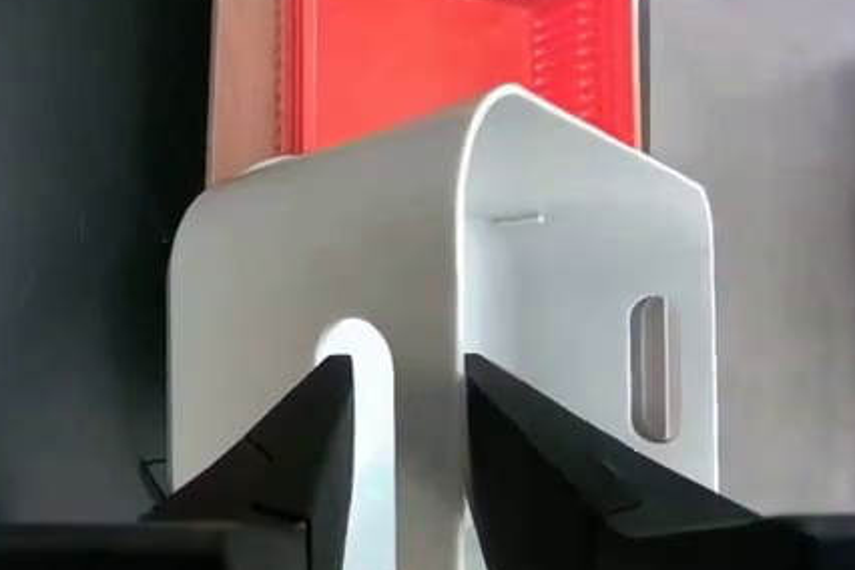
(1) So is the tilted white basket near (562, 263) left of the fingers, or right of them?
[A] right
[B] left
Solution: A
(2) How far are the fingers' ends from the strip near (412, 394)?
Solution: 0.6 centimetres
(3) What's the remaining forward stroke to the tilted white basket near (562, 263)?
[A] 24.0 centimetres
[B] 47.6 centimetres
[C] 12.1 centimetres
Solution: C
